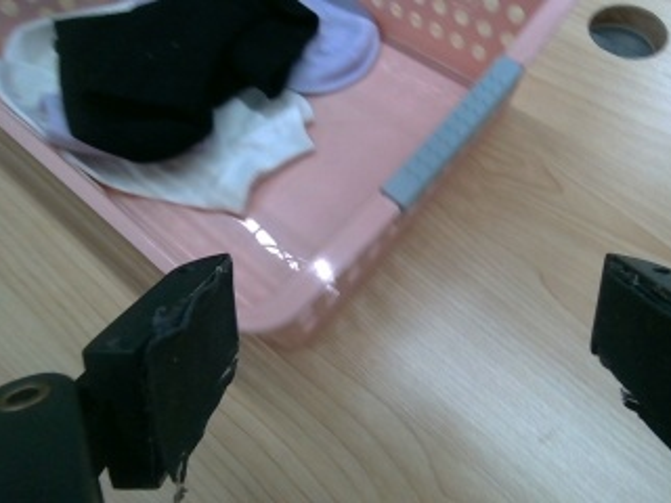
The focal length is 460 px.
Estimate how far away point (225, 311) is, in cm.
8.8
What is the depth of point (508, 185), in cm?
25.1
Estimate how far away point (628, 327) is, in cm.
8.4
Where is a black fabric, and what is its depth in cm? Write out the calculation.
Pixel: (160, 59)
Edges: (63, 100), (301, 51)
Size in pixels = √((301 - 63)² + (100 - 51)²) = 243 px
Physical size ≈ 13.3 cm
Depth = focal length × physical size / size in pixels = 460 × 13.3 / 243 = 25.2 cm
